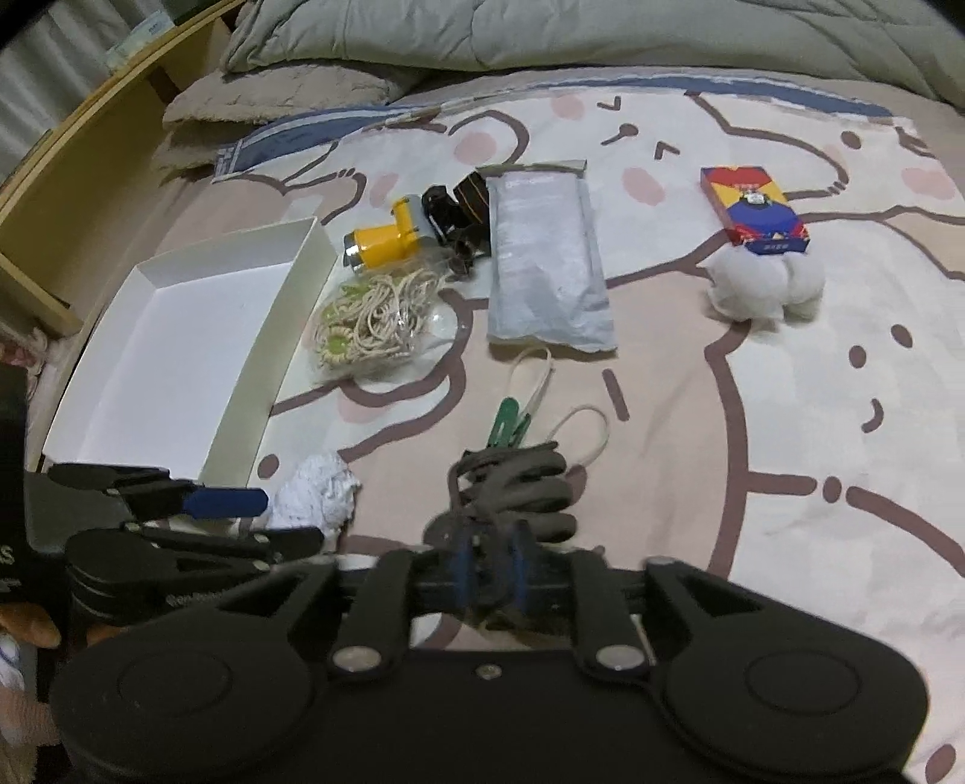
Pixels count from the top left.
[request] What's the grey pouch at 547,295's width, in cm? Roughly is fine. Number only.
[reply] 7
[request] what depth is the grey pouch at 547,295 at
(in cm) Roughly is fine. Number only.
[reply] 26
